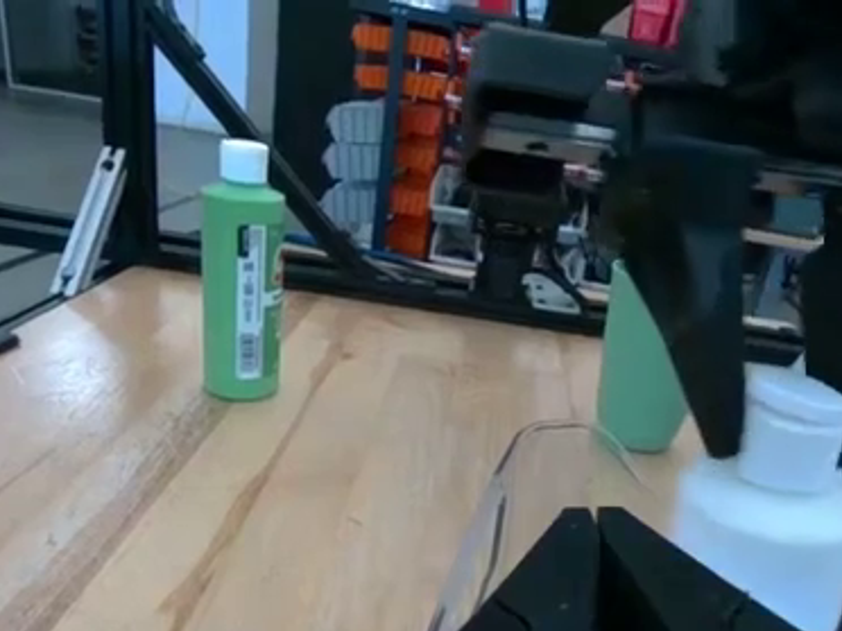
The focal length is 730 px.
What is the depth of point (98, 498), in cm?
37.0
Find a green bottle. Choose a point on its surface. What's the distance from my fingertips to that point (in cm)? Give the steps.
Where the fingertips would meet: at (590, 536), depth ≈ 10.9 cm
Green bottle: at (238, 270), depth ≈ 44.8 cm
Forward = object depth − fingertip depth = 44.8 − 10.9 = 33.9 cm
Right of the fingertips ≈ -18.3 cm
Down from the fingertips ≈ -10.6 cm
Total distance = √(forward² + right² + down²) = √(33.9² + (-18.3)² + (-10.6)²) = 40.0 cm
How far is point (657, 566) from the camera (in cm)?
8.3
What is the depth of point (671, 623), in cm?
6.9
